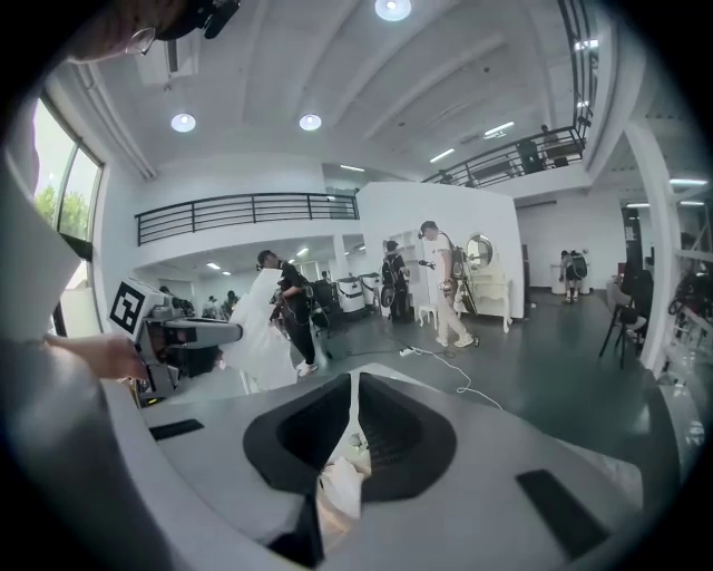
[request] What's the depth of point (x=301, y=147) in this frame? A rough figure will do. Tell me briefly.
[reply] I'd say 4.0 meters.
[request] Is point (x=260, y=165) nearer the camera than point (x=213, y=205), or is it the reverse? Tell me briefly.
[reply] Point (x=213, y=205) is closer to the camera.
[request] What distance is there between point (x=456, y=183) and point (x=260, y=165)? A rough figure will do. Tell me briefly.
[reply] Looks like 5.4 meters.
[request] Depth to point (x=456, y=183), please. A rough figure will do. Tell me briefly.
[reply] 3.9 meters, roughly.
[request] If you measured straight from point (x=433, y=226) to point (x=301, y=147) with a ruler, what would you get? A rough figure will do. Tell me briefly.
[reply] Roughly 4.7 meters.
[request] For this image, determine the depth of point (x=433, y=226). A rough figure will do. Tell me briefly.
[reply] Depth: 2.1 meters.
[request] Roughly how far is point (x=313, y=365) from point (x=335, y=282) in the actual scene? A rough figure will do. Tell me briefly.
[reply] About 2.3 meters, straight-line.
